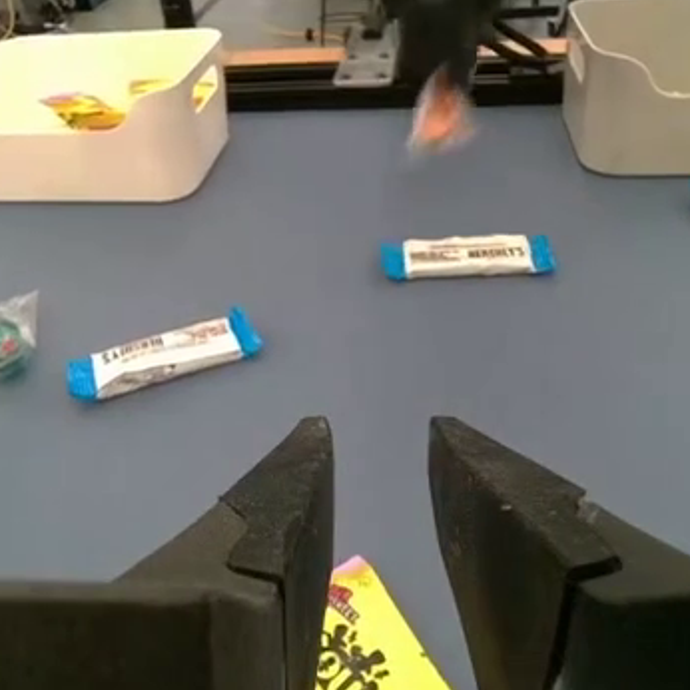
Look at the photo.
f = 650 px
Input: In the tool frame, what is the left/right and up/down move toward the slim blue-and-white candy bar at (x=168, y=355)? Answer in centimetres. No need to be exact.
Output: The sideways and vertical offset from the gripper's axis to the slim blue-and-white candy bar at (x=168, y=355) is 9 centimetres to the left and 6 centimetres down.
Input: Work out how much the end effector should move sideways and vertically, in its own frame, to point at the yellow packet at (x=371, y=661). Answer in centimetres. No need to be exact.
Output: The in-plane displacement from the gripper axis to the yellow packet at (x=371, y=661) amounts to 1 centimetre to the right and 11 centimetres down.
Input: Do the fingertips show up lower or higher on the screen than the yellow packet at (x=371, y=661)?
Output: The fingertips are higher in the image.
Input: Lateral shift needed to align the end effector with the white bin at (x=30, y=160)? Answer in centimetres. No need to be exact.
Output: For the white bin at (x=30, y=160): 21 centimetres to the left.
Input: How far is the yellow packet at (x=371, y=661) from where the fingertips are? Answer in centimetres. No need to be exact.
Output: Estimated at 12 centimetres.
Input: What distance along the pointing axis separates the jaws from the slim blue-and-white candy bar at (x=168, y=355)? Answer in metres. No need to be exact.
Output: Still 0.20 metres.
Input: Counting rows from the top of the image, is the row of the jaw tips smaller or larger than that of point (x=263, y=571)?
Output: The row number is smaller for the jaw tips.
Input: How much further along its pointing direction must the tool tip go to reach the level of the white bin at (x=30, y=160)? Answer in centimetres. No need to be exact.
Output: 36 centimetres forward.
